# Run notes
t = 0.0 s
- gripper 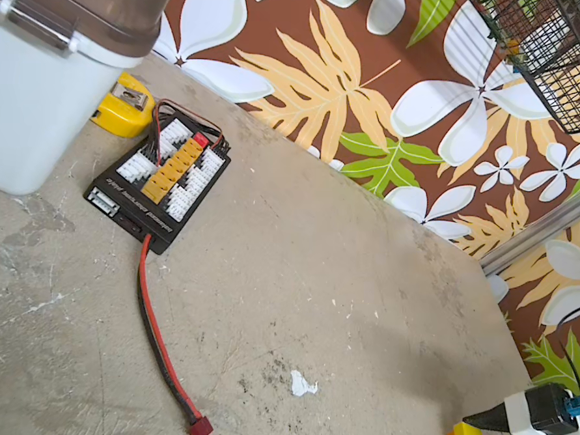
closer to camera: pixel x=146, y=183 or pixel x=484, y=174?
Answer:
pixel x=146, y=183
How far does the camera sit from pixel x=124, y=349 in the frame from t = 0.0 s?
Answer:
approximately 29.7 cm
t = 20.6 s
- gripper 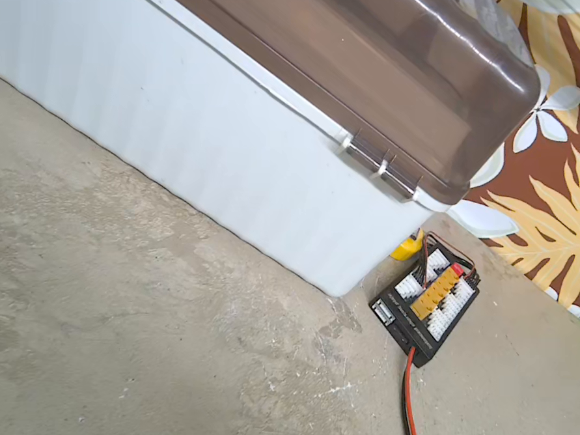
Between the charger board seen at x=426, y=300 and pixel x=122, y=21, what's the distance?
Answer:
approximately 30.5 cm
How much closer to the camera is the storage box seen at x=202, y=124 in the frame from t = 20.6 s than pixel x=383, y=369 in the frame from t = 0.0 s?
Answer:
16.3 cm
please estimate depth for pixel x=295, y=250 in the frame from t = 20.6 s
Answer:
approximately 33.7 cm
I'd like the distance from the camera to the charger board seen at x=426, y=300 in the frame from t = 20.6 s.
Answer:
approximately 38.5 cm
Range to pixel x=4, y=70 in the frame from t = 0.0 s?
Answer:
approximately 23.2 cm
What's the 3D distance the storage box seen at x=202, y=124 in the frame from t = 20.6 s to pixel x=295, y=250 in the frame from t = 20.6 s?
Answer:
approximately 10.9 cm
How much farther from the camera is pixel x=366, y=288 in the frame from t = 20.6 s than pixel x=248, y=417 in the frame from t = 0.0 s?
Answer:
6.8 cm
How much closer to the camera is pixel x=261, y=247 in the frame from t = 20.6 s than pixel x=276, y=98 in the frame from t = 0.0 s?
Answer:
25.4 cm
